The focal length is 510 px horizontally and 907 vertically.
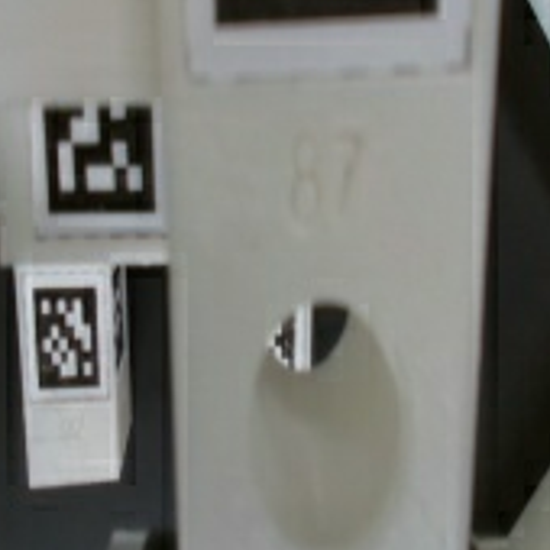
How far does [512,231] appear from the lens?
204mm

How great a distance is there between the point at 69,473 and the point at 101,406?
0.018 meters

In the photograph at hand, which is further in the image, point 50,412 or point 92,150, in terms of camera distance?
point 50,412

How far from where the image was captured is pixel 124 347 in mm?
194

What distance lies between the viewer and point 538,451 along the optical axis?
0.217 meters

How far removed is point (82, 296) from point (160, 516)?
71mm

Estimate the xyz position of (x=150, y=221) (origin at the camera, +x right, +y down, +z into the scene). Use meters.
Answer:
(-0.023, -0.006, 0.096)

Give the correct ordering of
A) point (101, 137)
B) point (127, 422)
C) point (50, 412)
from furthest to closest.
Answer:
1. point (127, 422)
2. point (50, 412)
3. point (101, 137)

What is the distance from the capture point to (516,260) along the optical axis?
206mm

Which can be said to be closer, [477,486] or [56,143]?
[56,143]

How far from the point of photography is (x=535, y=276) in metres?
0.207

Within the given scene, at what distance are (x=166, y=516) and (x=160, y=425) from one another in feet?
0.076

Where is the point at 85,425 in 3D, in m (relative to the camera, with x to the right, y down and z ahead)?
(-0.065, 0.029, 0.176)

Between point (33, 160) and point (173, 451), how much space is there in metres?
0.128

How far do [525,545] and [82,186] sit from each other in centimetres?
19.6

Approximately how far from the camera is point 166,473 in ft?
0.695

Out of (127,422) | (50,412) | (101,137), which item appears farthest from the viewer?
(127,422)

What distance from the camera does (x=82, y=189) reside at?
0.313 ft

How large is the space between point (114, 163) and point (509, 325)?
171 millimetres

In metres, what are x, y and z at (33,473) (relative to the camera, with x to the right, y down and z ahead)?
(-0.083, 0.039, 0.176)

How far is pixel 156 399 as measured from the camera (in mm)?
207

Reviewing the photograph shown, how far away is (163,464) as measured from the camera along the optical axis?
211mm
